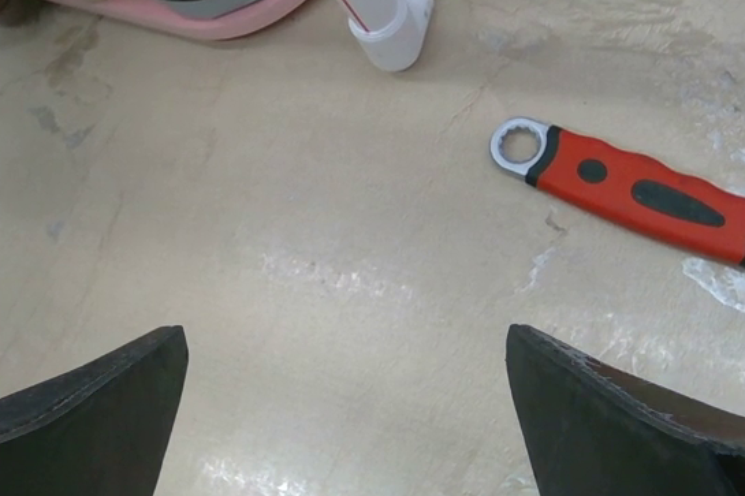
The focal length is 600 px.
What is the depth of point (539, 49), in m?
0.34
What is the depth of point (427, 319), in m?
0.32
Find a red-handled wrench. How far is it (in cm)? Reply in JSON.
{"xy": [607, 179], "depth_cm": 29.0}
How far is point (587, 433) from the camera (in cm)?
9.7
